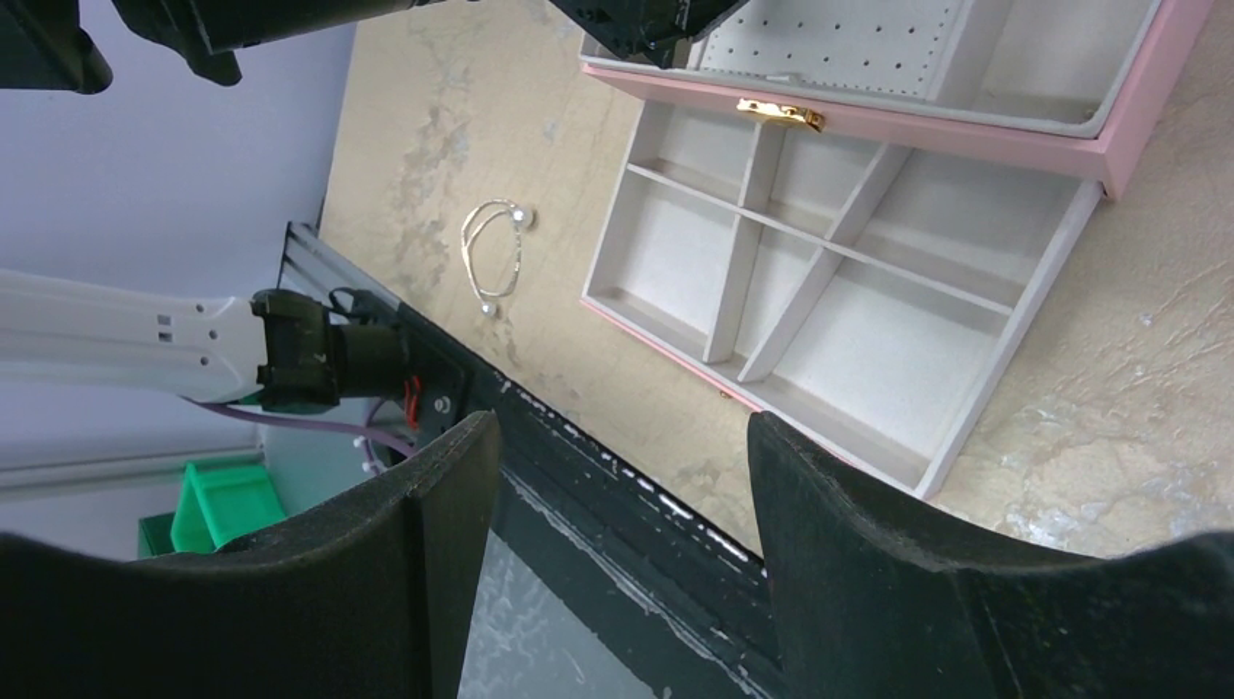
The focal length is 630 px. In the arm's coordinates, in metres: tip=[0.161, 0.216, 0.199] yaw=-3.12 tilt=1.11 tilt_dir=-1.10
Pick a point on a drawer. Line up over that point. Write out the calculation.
Drawer: pixel (828, 265)
Going straight down, the gripper lands at: (893, 405)
Offset right in the picture ≈ -0.025 m
Offset up in the picture ≈ 0.066 m
Picture right, in the arm's axes = (cos(yaw), sin(yaw)) = (cos(-3.12), sin(-3.12)) = (-1.000, -0.022)
Picture up, in the arm's axes = (-sin(yaw), cos(yaw)) = (0.022, -1.000)
Move = offset right × picture right + offset up × picture up = -0.025 × (-1.000, -0.022) + 0.066 × (0.022, -1.000) = (0.026, -0.065) m
Target = tip + move = (0.161, 0.216) + (0.026, -0.065) = (0.187, 0.151) m
Length of the move = √(0.026² + (-0.065)²) = 0.070 m
Lined up before moving (within 0.02 m)? 0.070 ≥ 0.02, so no
